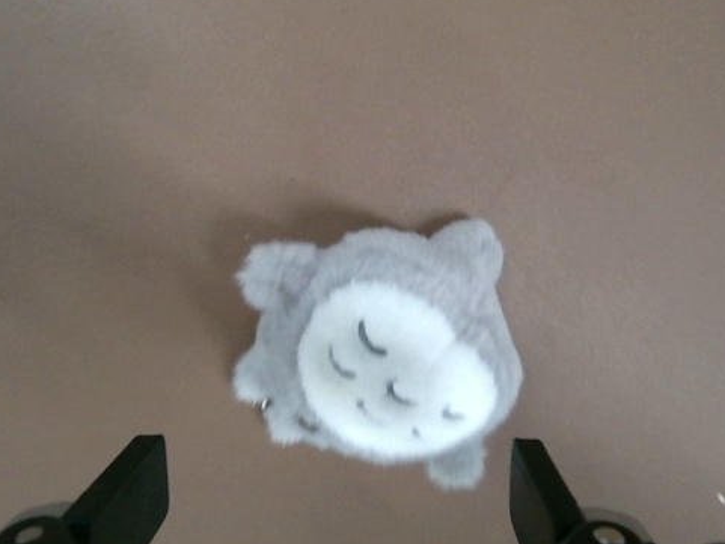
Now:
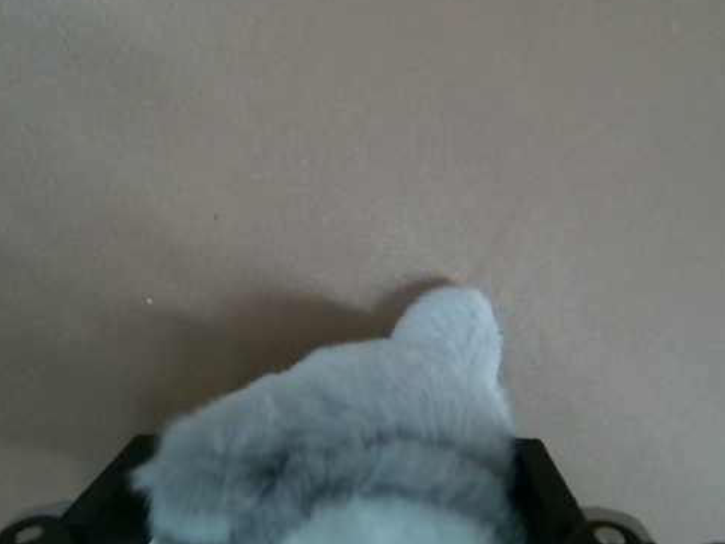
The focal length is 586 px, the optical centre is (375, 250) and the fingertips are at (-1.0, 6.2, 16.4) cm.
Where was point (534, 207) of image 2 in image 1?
[523, 175]
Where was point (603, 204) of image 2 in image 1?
[578, 174]
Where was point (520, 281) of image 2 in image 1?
[513, 226]
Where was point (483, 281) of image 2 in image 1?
[488, 219]
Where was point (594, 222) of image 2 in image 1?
[570, 187]
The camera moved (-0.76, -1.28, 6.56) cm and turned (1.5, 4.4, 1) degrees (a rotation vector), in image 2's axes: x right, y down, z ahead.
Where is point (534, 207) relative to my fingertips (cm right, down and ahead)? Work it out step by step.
Same point in image 1: (523, 175)
Lens distortion: small
Without the rotation = (523, 175) rotated by (-1.5, -4.4, -1) degrees = (474, 189)
Parallax in x = 474 - 534 = -60 px
Pixels from centre = 474 - 375 = 99 px
Depth = (focal length * move right - pixels from centre * move ahead) / parallax = (586 * (-0.76) - 99 * 6.56) / (-60) = (-445.36 - 649.44) / (-60) = -1094.8 / (-60) = 18.2 cm
Right of the camera = (x - centre x) * depth / focal length = (534 - 375) * 18.2 / 586 = 4.9 cm
Down from the camera = (y - centre y) * depth / focal length = (207 - 250) * 18.2 / 586 = -1.3 cm
Offset = (right, down, depth) - fingertips = (4.9, -1.3, 18.2) - (-1.0, 6.2, 16.4) = (5.9, -7.5, 1.8) cm
Between the fingers? no
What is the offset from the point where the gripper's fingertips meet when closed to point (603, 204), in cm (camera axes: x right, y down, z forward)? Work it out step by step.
Same point in image 1: (578, 174)
Lens distortion: small
Without the rotation = (578, 174) rotated by (-1.5, -4.4, -1) degrees = (527, 188)
Parallax in x = 527 - 603 = -76 px
Pixels from centre = 527 - 375 = 152 px
Depth = (focal length * move right - pixels from centre * move ahead) / parallax = (586 * (-0.76) - 152 * 6.56) / (-76) = (-445.36 - 997.12) / (-76) = -1442.48 / (-76) = 19.0 cm
Right of the camera = (x - centre x) * depth / focal length = (603 - 375) * 19.0 / 586 = 7.4 cm
Down from the camera = (y - centre y) * depth / focal length = (204 - 250) * 19.0 / 586 = -1.5 cm
Offset = (right, down, depth) - fingertips = (7.4, -1.5, 19.0) - (-1.0, 6.2, 16.4) = (8.4, -7.7, 2.6) cm
Between the fingers? no
